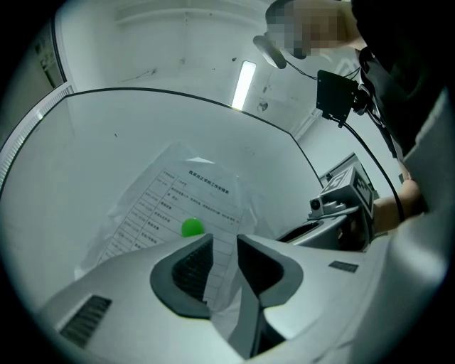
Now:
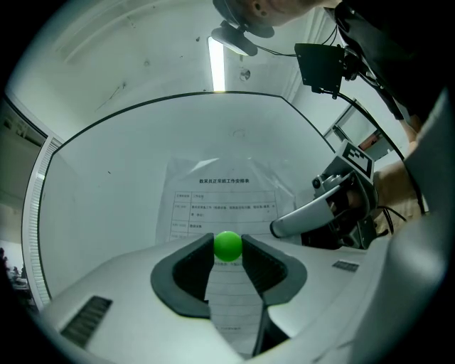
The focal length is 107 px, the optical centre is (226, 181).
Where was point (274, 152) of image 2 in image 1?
[276, 172]
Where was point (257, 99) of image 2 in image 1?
[270, 125]
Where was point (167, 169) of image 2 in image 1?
[170, 148]
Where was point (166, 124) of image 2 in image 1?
[184, 112]
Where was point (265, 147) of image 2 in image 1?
[269, 165]
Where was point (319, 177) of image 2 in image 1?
[319, 199]
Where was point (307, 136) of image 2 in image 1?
[306, 171]
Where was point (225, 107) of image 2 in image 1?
[242, 121]
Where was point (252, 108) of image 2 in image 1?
[264, 130]
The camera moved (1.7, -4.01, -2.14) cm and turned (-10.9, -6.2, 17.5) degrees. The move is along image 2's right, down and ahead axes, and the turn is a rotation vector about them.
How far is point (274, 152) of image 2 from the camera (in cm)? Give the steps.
Match in image 1: (276, 172)
Lens distortion: small
With the camera's turn undone = (276, 172) rotated by (10.9, 6.2, -17.5) degrees = (285, 132)
Disparity in y = 132 - 152 = -20 px
Pixels from centre = 132 - 181 = -49 px
Depth = (focal length * move down - pixels from centre * move ahead) / disparity = (107 * (-4.01) - (-49) * (-2.14)) / (-20) = (-429.07 - 104.86) / (-20) = -533.93 / (-20) = 26.7 cm
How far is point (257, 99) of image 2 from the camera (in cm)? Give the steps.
Match in image 1: (270, 125)
Lens distortion: too large to triangulate
Depth ≈ 41.0 cm
